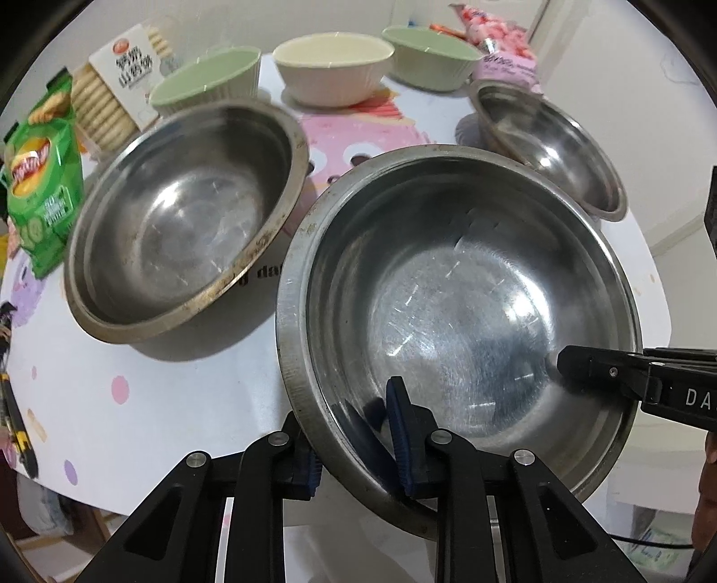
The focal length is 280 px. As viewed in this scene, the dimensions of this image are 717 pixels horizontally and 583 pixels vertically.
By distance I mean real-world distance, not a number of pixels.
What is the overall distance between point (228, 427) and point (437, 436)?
121mm

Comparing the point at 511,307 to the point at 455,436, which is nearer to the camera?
the point at 455,436

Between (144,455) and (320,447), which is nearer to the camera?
(320,447)

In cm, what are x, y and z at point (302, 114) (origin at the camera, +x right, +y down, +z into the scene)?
(-5.4, -19.0, 20.6)

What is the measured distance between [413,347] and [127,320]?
16.2cm

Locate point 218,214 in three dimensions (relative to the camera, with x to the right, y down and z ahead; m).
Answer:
(-0.103, -0.073, 0.172)

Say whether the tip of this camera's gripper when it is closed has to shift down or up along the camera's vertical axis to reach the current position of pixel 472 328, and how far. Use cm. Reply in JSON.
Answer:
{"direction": "up", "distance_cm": 2.8}

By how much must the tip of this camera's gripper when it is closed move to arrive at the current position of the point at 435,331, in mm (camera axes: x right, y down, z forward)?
(40, -26, 14)

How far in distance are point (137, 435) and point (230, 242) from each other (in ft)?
0.494

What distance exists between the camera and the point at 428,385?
13.7cm

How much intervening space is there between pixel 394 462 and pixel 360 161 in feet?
0.662

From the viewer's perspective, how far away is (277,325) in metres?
0.091

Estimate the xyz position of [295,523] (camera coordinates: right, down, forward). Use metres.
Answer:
(-0.038, 0.123, 0.126)

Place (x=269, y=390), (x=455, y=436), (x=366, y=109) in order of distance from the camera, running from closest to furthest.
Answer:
(x=455, y=436) < (x=269, y=390) < (x=366, y=109)

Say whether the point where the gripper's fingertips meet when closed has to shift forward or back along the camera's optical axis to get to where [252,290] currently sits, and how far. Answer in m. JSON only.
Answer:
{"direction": "forward", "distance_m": 0.029}

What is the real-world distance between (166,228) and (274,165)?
101 mm

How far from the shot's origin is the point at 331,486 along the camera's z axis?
0.134 meters

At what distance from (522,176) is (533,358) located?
0.107 m

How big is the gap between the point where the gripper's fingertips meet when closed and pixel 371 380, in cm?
0.7

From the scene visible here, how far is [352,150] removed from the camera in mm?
194

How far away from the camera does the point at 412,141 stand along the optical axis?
0.665ft

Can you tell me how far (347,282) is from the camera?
0.130 metres

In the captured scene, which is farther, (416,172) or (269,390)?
(269,390)

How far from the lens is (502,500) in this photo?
0.202ft

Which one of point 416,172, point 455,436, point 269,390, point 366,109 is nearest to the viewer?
point 455,436

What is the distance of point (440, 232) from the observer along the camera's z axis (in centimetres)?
15.2

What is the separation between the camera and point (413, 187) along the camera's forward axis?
0.129 m
